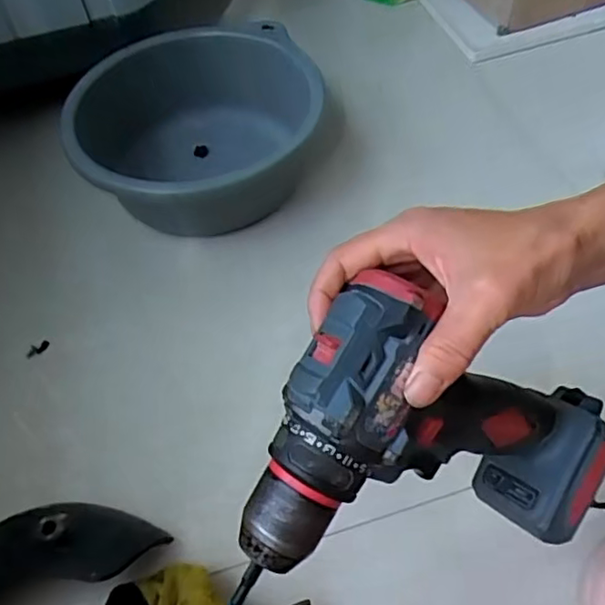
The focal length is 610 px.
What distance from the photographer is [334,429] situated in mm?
261

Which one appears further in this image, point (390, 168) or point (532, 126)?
point (532, 126)

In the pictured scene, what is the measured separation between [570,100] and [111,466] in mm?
723

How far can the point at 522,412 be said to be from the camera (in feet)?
1.100

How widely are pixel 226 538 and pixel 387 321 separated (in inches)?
11.29

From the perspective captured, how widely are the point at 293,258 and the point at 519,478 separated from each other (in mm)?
362

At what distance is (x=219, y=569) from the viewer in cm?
46.0

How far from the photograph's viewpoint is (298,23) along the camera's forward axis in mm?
1071

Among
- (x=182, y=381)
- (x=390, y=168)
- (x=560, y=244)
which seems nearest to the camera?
(x=560, y=244)

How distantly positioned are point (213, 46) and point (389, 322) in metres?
0.550

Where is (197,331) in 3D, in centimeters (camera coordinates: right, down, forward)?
(-10.6, 2.9, 61.5)

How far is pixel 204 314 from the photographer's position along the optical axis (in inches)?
24.57

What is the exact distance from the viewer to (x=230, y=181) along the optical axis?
1.868ft

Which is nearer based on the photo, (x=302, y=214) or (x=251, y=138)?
(x=302, y=214)

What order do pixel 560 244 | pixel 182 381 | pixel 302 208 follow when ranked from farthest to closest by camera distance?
1. pixel 302 208
2. pixel 182 381
3. pixel 560 244

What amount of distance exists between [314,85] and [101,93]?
0.246 meters

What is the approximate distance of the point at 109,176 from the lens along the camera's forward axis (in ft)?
1.921

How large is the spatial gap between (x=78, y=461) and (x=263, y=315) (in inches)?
8.59

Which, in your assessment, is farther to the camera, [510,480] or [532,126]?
[532,126]

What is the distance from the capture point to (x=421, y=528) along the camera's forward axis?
0.470m

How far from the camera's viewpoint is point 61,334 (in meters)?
0.611

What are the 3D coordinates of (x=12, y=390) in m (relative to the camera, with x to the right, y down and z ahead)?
(-0.269, 0.081, 0.567)

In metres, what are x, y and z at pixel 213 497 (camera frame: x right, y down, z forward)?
(-0.072, 0.159, 0.498)
